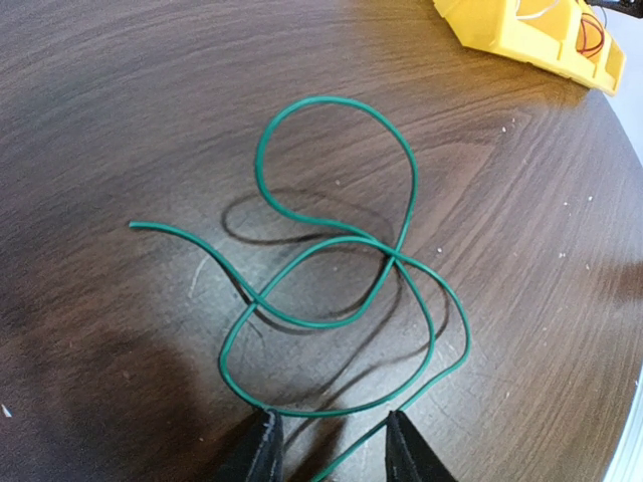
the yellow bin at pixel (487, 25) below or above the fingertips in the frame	above
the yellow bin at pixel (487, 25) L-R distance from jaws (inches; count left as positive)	-4.1
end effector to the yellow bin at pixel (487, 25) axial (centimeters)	16.2
